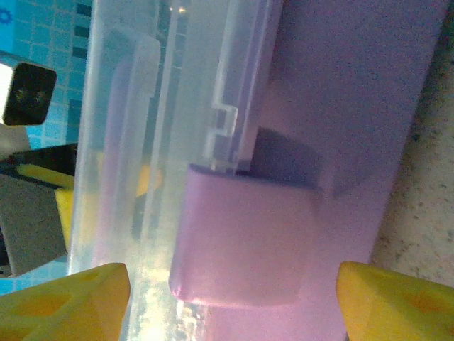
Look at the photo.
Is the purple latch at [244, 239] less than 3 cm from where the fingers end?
Yes.
